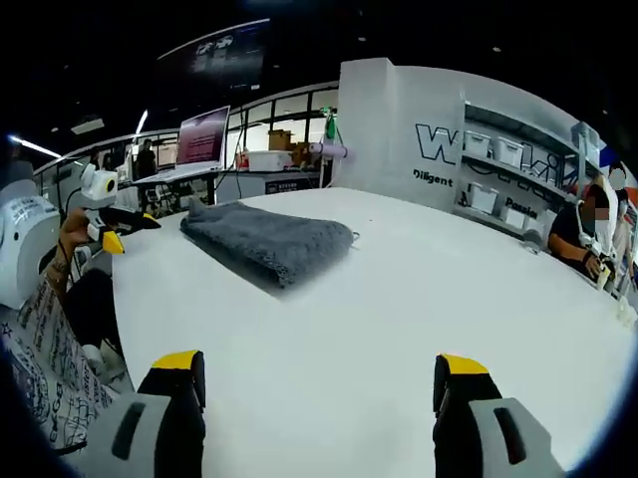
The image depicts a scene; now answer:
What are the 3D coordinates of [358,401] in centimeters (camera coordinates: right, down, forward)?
(3.0, 11.3, 13.3)

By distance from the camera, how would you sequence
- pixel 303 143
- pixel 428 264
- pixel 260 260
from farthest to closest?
pixel 303 143 → pixel 428 264 → pixel 260 260

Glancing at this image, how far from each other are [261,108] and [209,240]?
5167 mm

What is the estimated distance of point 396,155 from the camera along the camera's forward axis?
232.1 centimetres

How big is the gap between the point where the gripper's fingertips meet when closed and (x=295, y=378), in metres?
0.059

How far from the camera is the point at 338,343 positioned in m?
0.191

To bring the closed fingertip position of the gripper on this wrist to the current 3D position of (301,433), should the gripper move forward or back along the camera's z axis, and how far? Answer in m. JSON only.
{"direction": "back", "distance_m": 0.021}

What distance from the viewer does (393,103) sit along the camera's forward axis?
2.009 m

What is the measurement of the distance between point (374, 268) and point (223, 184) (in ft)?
9.020

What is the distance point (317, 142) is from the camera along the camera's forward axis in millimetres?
2099

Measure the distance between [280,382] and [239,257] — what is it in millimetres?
207

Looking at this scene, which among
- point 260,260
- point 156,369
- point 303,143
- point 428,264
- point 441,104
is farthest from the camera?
point 303,143

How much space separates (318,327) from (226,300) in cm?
11.5

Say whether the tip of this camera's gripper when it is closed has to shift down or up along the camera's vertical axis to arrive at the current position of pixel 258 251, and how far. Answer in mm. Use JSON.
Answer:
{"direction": "up", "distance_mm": 62}

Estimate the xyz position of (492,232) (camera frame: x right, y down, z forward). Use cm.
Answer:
(78.7, -11.2, 71.2)

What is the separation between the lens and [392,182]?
2459 mm

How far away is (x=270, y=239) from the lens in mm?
297

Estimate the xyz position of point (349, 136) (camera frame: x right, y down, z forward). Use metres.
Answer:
(0.390, -1.597, 2.443)

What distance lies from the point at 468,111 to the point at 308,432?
2.595 meters

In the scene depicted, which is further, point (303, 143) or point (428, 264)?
point (303, 143)

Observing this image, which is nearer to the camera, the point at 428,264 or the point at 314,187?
the point at 428,264

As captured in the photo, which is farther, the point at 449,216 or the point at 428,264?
the point at 449,216

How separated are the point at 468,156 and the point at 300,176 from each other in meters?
1.939

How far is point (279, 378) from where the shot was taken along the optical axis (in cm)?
14.9

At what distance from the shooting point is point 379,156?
2.392 m

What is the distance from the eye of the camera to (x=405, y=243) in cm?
44.9

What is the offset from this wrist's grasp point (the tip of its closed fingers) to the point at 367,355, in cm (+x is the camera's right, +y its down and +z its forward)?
(3.3, 3.6, 5.0)
